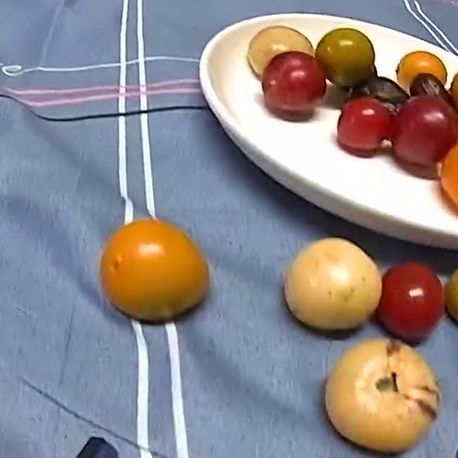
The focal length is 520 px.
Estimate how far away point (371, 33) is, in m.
0.38
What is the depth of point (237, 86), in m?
0.30
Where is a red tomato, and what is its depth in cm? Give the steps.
Pixel: (413, 292)
Edges: (381, 297), (443, 307)
Size in pixels = √((443 − 381)² + (307 − 297)²) = 63 px
Physical size ≈ 2.7 cm
Depth = focal length × physical size / size in pixels = 520 × 2.7 / 63 = 22.3 cm
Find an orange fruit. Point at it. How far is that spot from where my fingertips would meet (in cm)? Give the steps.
Where the fingertips would meet: pixel (284, 441), depth ≈ 13.1 cm
Orange fruit: pixel (151, 270), depth ≈ 17.9 cm
Ahead = object depth − fingertip depth = 17.9 − 13.1 = 4.8 cm
Right of the fingertips ≈ -4.7 cm
Down from the fingertips ≈ -4.8 cm
Distance = √(ahead² + right² + down²) = √(4.8² + (-4.7)² + (-4.8)²) = 8.3 cm
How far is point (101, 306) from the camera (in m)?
0.20
